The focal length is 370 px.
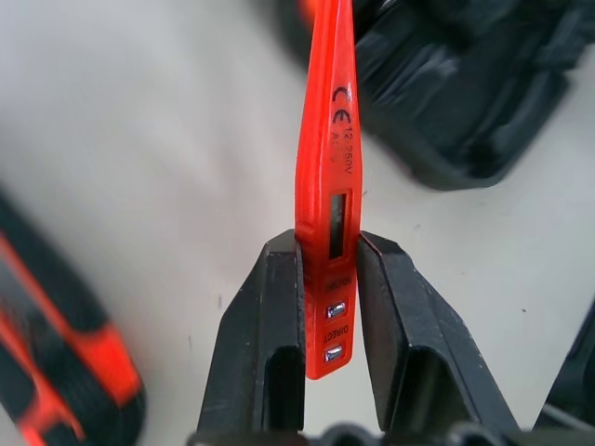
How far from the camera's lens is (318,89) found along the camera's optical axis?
0.085 m

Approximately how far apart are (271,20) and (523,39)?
0.483ft

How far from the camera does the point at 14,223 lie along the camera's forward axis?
12.3 centimetres

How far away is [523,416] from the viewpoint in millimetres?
202

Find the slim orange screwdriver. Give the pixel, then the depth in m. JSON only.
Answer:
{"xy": [326, 185], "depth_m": 0.086}

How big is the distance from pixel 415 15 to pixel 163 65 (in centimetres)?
12.0

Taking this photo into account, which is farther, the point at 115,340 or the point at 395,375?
the point at 115,340

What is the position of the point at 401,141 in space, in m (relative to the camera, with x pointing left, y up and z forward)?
(-0.046, 0.038, 0.164)

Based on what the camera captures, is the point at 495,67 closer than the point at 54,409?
No

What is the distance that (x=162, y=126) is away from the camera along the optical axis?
0.147 m

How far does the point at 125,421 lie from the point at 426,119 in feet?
0.571

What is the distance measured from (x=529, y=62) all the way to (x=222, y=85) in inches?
6.67

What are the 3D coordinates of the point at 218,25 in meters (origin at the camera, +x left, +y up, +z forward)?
(0.034, 0.085, 0.154)

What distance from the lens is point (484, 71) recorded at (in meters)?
0.194

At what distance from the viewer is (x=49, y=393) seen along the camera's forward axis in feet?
0.379

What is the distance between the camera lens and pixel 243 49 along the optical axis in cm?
15.7

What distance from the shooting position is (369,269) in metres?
0.084

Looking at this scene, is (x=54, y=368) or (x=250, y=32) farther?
(x=250, y=32)
